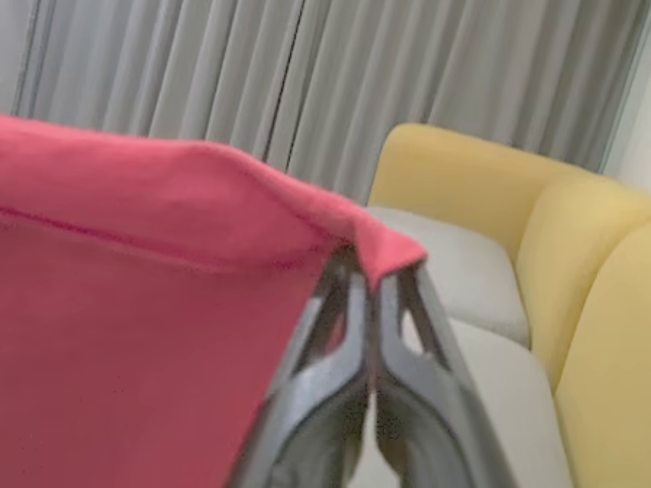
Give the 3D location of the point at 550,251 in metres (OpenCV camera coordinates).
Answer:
(0.546, 0.018, 1.709)

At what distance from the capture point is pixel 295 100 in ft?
11.276

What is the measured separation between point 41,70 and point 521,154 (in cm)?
247.6

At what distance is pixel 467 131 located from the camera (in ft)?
10.789

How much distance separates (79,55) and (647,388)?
342.1 cm

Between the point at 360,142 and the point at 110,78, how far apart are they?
4.267 feet

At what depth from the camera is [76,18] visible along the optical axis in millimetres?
3595

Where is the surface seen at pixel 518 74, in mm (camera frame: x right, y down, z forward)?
(886, -779, 3205)

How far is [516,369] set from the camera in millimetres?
1176

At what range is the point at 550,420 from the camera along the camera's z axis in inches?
40.62

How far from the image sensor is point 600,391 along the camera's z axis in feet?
3.270

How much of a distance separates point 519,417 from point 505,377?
0.457 ft

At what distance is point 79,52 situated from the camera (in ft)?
11.861

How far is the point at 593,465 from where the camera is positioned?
914mm

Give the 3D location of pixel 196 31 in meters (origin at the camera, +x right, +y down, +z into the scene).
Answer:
(-0.628, -1.044, 3.489)

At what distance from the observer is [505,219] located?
8.097 ft

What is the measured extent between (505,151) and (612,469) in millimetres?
1872
